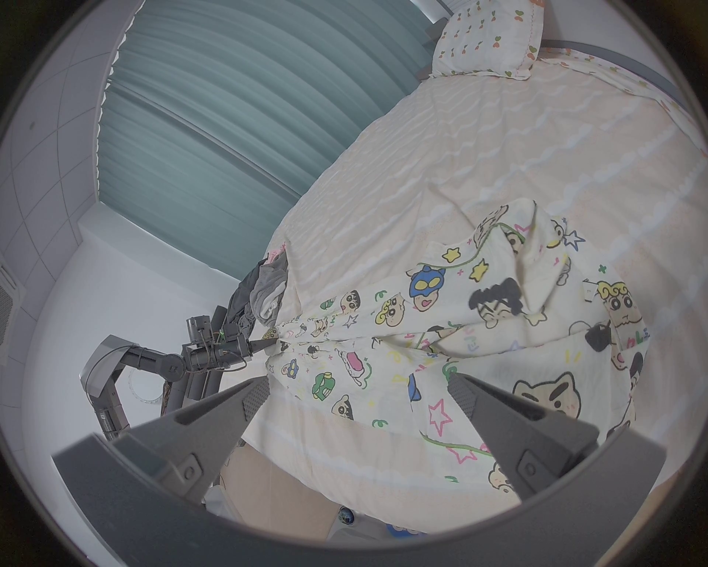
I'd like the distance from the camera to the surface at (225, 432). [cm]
Around 5.3 cm.
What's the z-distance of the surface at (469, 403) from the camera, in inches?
Around 2.7 in.
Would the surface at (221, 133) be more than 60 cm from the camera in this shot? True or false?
True.
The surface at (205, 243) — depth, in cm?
Around 193.6 cm.
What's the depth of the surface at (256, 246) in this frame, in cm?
Around 206.4 cm.
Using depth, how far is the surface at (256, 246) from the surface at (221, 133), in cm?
Around 124.8 cm.
